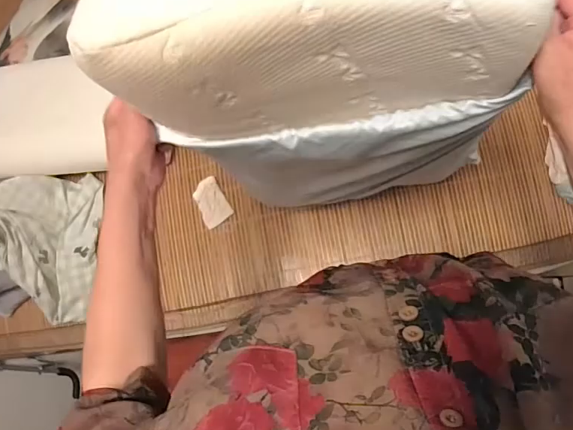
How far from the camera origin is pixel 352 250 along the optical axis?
906 millimetres

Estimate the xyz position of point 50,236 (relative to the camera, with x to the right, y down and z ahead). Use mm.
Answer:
(-527, 40, 931)

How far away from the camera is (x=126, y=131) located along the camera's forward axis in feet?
1.389

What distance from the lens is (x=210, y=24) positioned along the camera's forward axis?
26.7 cm

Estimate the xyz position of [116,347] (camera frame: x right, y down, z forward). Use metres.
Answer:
(-0.158, 0.116, 0.390)

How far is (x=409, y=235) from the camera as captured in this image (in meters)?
0.893

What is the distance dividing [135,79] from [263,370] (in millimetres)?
208

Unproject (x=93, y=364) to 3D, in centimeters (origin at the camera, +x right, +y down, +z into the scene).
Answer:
(-18.3, 13.3, 38.7)

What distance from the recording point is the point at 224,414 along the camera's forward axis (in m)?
0.238

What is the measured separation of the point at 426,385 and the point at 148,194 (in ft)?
1.041

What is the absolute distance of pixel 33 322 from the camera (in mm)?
1004

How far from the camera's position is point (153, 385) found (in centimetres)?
36.5

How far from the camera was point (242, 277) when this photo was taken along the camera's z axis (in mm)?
935

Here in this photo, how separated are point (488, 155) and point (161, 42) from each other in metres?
0.789

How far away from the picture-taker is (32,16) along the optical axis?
100.3 cm
